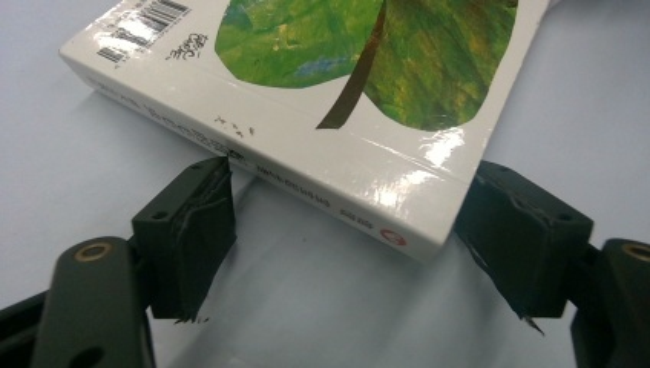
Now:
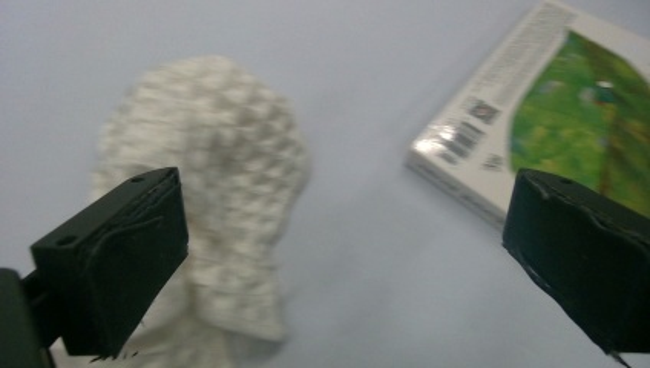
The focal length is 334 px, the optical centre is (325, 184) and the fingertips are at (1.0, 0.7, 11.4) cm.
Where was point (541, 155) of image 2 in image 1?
[276, 21]
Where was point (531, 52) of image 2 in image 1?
out of view
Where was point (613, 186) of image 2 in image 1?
[389, 41]
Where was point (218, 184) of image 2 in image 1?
out of view
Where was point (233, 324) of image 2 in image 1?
out of view
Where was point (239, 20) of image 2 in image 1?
out of view
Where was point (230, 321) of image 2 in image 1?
out of view
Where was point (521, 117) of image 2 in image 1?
out of view
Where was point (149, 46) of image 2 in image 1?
out of view
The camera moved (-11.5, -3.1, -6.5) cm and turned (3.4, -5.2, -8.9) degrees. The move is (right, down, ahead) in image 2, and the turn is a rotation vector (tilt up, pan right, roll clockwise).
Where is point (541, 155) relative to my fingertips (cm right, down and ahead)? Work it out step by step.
Match in image 1: (276, 21)
Lens distortion: small
Corrected for the turn = (276, 21) rotated by (-3.4, 5.2, 8.9) degrees = (331, 43)
Shift in x = 331 - 541 = -210 px
Pixels from centre = 331 - 325 = 6 px
Depth = (focal length × move right - pixels from centre × move ahead) / shift = (334 × (-11.5) - 6 × (-6.5)) / (-210) = (-3841 - (-39)) / (-210) = -3802 / (-210) = 18.1 cm
Right of the camera ≈ 11.9 cm
Down from the camera ≈ -1.6 cm
Offset = (right, down, depth) - fingertips = (11.9, -1.6, 18.1) - (1.0, 0.7, 11.4) = (10.9, -2.3, 6.7) cm
Between the fingers? no
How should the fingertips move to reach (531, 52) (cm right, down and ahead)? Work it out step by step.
Match in image 1: out of view, so can't triangulate
Depth ≈ 21.4 cm
Right of the camera ≈ 13.4 cm
Down from the camera ≈ -8.5 cm
Offset = (right, down, depth) - fingertips = (13.4, -8.5, 21.4) - (1.0, 0.7, 11.4) = (12.4, -9.2, 10.0) cm
Between the fingers? no
